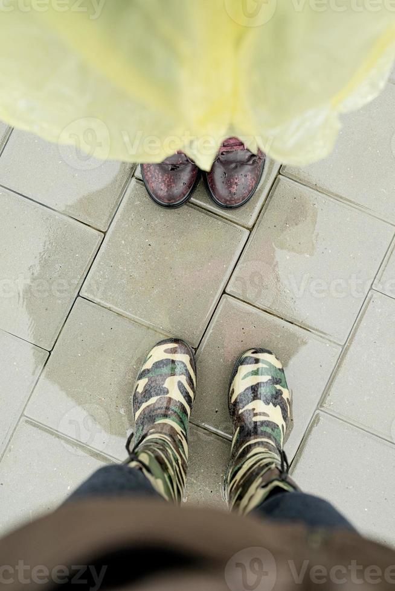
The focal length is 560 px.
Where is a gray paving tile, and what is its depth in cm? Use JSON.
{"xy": [165, 265], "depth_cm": 108.2}
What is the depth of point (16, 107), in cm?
62.2
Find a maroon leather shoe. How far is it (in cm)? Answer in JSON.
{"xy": [234, 174], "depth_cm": 101.9}
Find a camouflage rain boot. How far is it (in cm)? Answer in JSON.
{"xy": [163, 416], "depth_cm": 103.1}
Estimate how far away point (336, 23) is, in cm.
57.9
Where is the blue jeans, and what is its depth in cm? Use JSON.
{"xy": [266, 510], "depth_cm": 77.9}
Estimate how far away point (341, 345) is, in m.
1.078
